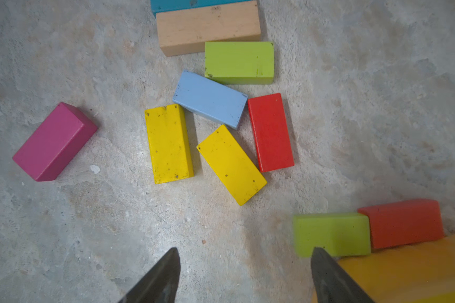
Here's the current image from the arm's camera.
> With y measured upward from the image's bottom edge, which of the yellow building block at (407, 273) or the lime-green block at (239, 62) comes first when sorting by y descending?
(A) the yellow building block (B) the lime-green block
(B)
> If motion from the lime-green block at (239, 62)'s position to the pink block at (50, 149)'s position continued one more equal step, would it end up to the right or left of the pink block at (50, 149)?
(A) right (B) left
(B)
> Which piece, right or left, would the yellow building block at (407, 273) land in if the picture were sliced top to bottom at a point between the lime-green block at (239, 62) and the yellow building block at (407, 273)?
(A) left (B) right
(B)
> Which thirds line could the yellow building block at (407, 273) reach without crossing the centre of the frame: left or right?
(A) right (B) left
(A)
> Which sideways direction, left or right, would not bring the gripper nearer to the pink block at (50, 149) as the camera sees it?
(A) left (B) right
(B)
